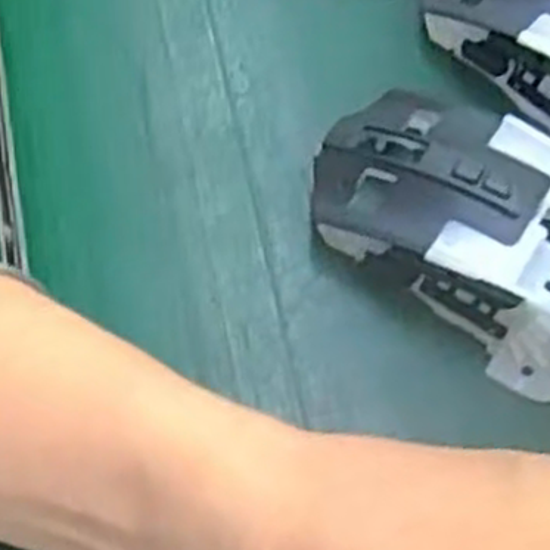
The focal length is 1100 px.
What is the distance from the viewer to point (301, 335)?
32.2cm

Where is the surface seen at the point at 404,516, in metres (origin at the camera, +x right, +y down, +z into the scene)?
(0.022, 0.041, 0.195)

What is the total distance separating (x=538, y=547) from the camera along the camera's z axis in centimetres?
19.4

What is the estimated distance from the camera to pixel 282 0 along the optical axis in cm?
37.1

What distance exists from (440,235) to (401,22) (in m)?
0.098

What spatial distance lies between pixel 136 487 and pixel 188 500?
1.2 cm

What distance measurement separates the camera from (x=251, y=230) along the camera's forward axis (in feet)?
1.090

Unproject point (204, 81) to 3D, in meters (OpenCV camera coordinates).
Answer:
(-0.023, -0.062, 0.351)

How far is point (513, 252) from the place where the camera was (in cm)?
29.4

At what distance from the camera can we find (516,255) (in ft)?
0.964

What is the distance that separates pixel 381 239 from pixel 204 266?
0.056m

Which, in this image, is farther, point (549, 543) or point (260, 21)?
point (260, 21)

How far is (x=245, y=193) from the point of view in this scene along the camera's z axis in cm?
33.7

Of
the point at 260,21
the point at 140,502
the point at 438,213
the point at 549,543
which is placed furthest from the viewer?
the point at 260,21

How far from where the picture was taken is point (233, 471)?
0.698ft

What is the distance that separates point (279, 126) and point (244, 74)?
2.2cm

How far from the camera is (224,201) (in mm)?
336

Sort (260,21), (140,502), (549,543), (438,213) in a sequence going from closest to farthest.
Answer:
1. (549,543)
2. (140,502)
3. (438,213)
4. (260,21)

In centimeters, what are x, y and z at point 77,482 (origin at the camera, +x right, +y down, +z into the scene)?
(-3.9, 4.1, 22.6)

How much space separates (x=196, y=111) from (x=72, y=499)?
154 millimetres

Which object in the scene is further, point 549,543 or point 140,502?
point 140,502

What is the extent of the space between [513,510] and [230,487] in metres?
0.051
